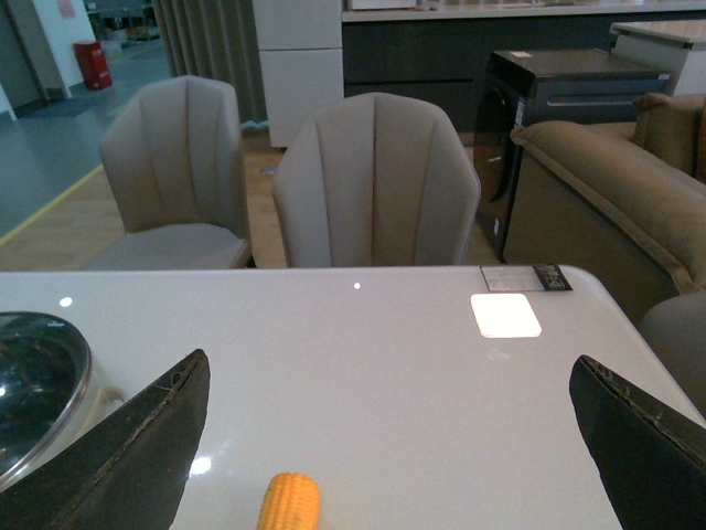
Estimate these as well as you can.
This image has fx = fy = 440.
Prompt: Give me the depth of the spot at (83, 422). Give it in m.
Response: 0.359 metres.

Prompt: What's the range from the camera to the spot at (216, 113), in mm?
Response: 1285 millimetres.

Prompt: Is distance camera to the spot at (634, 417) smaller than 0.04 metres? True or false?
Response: False.

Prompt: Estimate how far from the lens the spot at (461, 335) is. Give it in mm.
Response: 648 millimetres.

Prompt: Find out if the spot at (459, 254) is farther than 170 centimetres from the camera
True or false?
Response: False.

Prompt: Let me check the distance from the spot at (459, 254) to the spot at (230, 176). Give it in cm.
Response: 74.8 centimetres.

